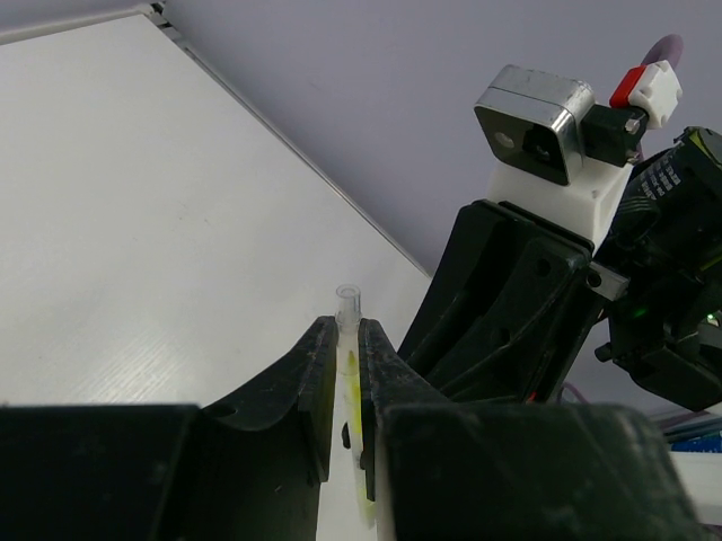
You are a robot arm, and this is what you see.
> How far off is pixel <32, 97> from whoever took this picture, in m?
It's 0.477 meters away.
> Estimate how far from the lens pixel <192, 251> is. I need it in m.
It's about 0.498 meters away.
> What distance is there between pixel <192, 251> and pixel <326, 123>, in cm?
Approximately 31.4 centimeters.
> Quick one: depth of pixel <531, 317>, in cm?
I'd say 18.2 centimeters.
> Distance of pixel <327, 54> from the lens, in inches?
24.6 inches from the camera.
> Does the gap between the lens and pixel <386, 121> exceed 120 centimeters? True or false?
false
